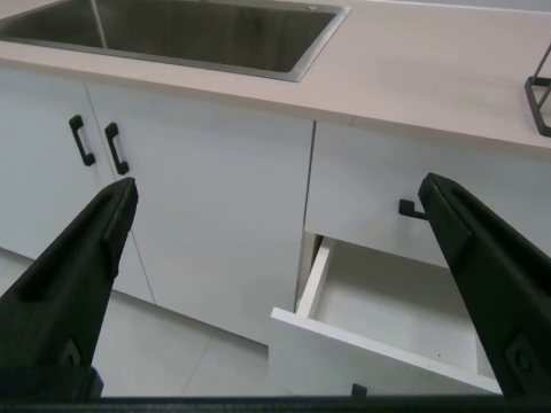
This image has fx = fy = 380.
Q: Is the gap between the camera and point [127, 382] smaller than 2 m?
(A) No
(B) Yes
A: B
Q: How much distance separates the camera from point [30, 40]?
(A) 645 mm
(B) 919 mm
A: A
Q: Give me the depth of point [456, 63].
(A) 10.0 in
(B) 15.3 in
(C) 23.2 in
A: C
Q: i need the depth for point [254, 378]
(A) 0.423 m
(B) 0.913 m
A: B
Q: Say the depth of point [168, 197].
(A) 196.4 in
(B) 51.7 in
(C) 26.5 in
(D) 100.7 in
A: C
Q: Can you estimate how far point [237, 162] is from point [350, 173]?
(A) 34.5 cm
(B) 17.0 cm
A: B
